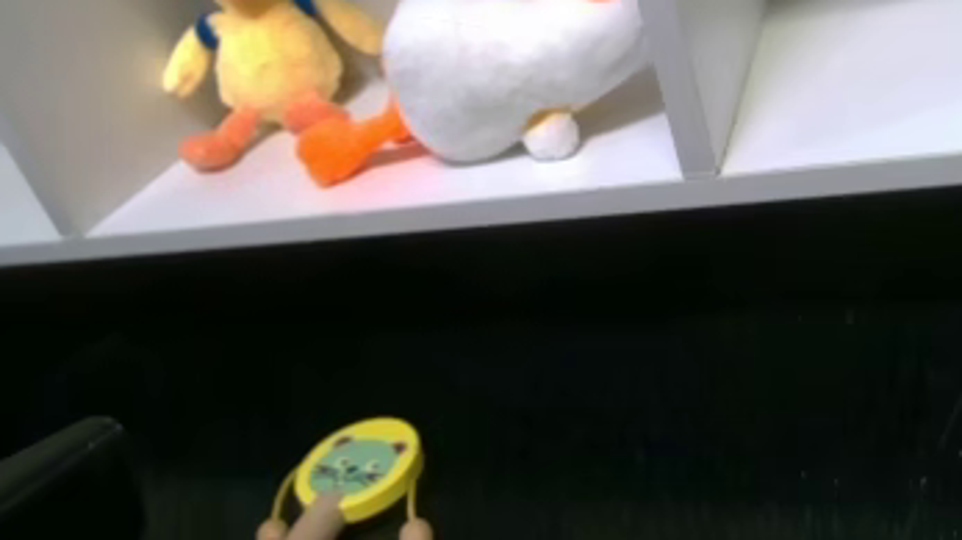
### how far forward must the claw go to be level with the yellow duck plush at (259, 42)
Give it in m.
0.366

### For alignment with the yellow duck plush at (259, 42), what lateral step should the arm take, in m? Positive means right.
-0.168

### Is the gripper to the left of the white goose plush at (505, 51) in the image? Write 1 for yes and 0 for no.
0

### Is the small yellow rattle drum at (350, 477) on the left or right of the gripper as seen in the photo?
left

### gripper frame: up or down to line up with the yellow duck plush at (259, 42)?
down

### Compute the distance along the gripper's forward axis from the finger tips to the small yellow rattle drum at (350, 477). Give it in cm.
16.9

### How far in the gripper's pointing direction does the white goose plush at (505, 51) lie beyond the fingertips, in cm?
25.5

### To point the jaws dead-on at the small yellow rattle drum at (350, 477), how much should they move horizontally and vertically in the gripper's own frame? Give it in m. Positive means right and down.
(-0.087, 0.191)

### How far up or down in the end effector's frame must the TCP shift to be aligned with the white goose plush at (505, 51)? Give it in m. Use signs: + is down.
0.053

